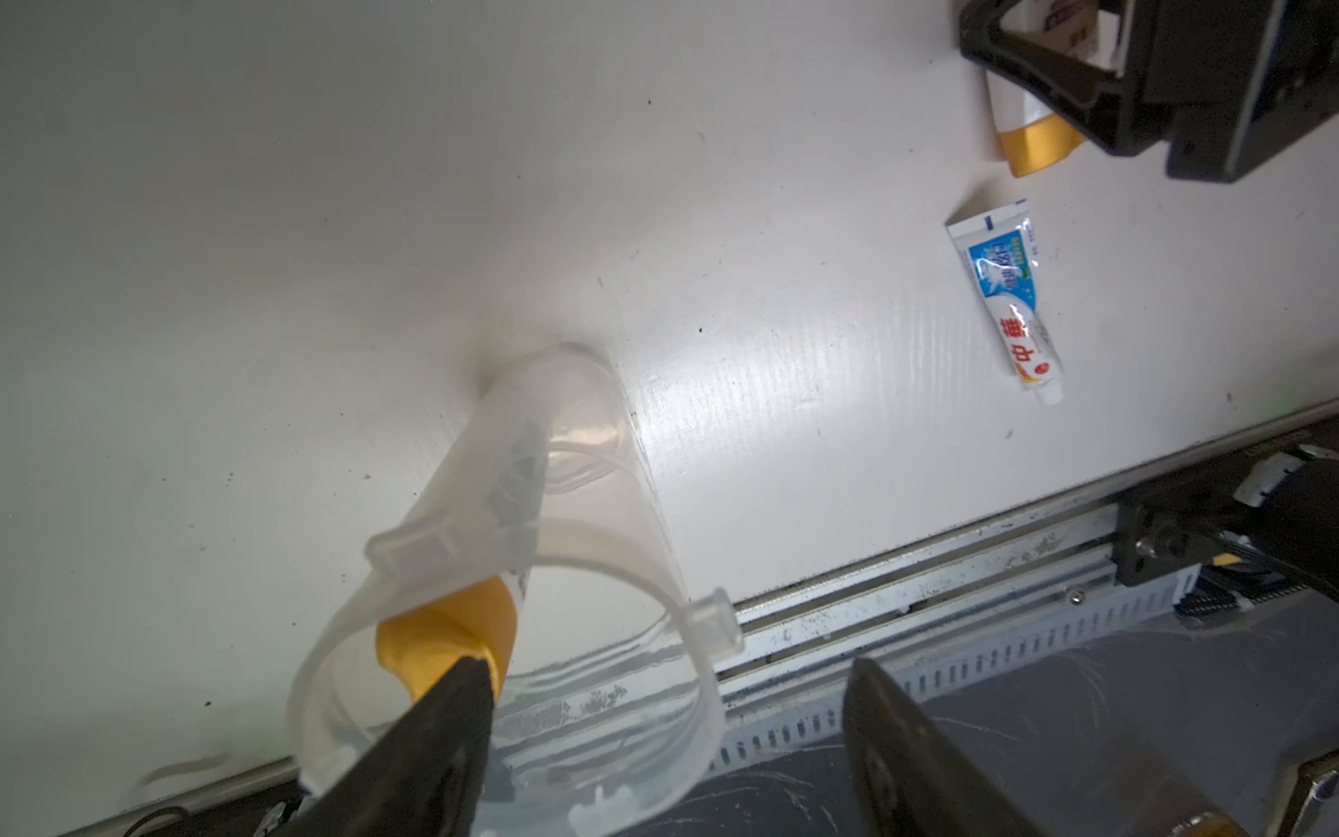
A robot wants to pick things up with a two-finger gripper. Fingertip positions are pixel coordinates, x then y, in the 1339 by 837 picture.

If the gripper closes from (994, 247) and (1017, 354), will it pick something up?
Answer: No

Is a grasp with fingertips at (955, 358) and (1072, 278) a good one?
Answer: Yes

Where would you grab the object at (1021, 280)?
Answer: [[976, 342], [1048, 292]]

